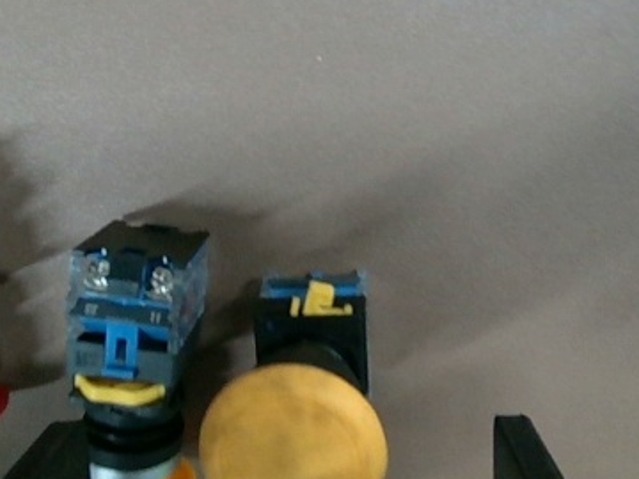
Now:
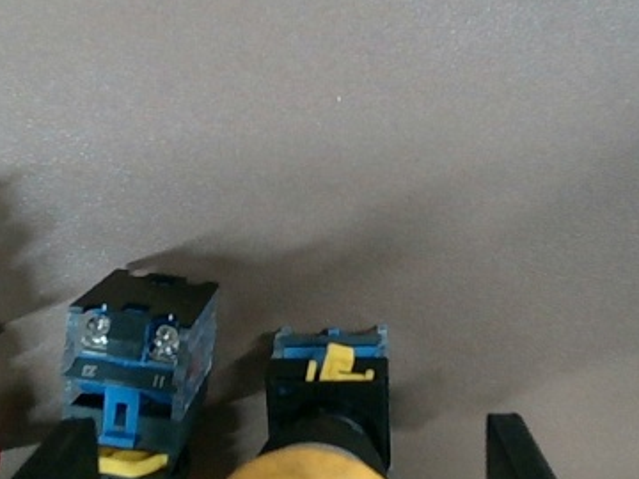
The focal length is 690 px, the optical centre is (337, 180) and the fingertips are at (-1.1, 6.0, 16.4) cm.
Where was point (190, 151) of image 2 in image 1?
[181, 109]
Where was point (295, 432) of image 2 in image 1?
[280, 356]
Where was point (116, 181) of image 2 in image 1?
[112, 138]
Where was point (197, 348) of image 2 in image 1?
[191, 291]
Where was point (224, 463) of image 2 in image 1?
[216, 386]
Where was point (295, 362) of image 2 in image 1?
[281, 300]
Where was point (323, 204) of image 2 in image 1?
[306, 158]
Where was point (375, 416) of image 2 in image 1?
[354, 346]
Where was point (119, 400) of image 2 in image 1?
[120, 335]
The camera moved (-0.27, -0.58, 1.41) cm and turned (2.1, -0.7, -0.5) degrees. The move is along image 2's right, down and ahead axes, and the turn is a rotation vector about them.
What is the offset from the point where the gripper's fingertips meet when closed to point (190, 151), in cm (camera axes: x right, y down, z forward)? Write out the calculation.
Same point in image 1: (181, 109)
Lens distortion: small
Corrected for the turn = (181, 109) rotated by (-2.1, 0.7, 0.5) degrees = (191, 133)
Parallax in y = 133 - 151 = -18 px
Pixels from centre = 133 - 180 = -47 px
Depth = (focal length * move down - pixels from centre * move ahead) / parallax = (690 * (-0.58) - (-47) * 1.41) / (-18) = (-400.2 - (-66.27)) / (-18) = -333.93 / (-18) = 18.6 cm
Right of the camera = (x - centre x) * depth / focal length = (190 - 337) * 18.6 / 690 = -4.0 cm
Down from the camera = (y - centre y) * depth / focal length = (151 - 180) * 18.6 / 690 = -0.8 cm
Offset = (right, down, depth) - fingertips = (-4.0, -0.8, 18.6) - (-1.1, 6.0, 16.4) = (-2.9, -6.8, 2.2) cm
Is that point where the fingertips would close? no
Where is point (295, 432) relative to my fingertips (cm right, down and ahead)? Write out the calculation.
Same point in image 1: (280, 356)
Lens distortion: small
Corrected for the turn = (280, 356) rotated by (-2.1, 0.7, 0.5) degrees = (286, 383)
Parallax in y = 383 - 432 = -49 px
Pixels from centre = 383 - 180 = 203 px
Depth = (focal length * move down - pixels from centre * move ahead) / parallax = (690 * (-0.58) - 203 * 1.41) / (-49) = (-400.2 - 286.23) / (-49) = -686.43 / (-49) = 14.0 cm
Right of the camera = (x - centre x) * depth / focal length = (295 - 337) * 14.0 / 690 = -0.9 cm
Down from the camera = (y - centre y) * depth / focal length = (432 - 180) * 14.0 / 690 = 5.1 cm
Offset = (right, down, depth) - fingertips = (-0.9, 5.1, 14.0) - (-1.1, 6.0, 16.4) = (0.2, -0.9, -2.4) cm
Is that point where the fingertips would close? maybe
